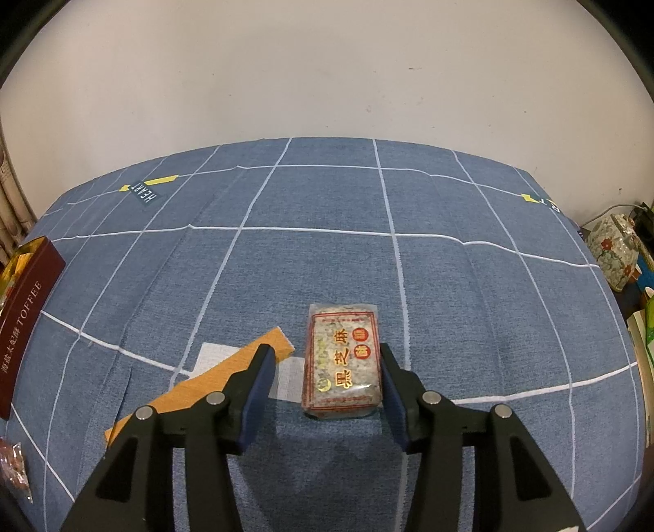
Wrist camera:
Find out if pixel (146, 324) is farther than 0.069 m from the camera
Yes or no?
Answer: yes
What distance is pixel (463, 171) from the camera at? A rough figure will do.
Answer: ~27 cm
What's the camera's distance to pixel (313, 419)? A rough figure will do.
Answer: ~11 cm
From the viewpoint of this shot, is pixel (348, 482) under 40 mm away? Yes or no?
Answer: no
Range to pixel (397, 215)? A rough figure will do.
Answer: ~20 cm
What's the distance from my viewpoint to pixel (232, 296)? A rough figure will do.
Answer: ~15 cm
